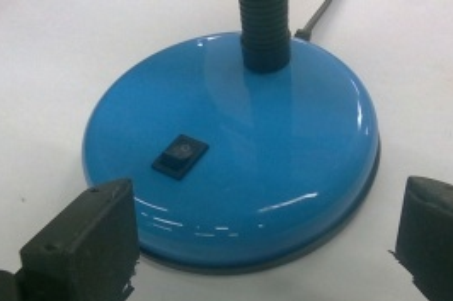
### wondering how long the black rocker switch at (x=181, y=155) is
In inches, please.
0.8 in

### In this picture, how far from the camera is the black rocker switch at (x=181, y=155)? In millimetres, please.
154 mm

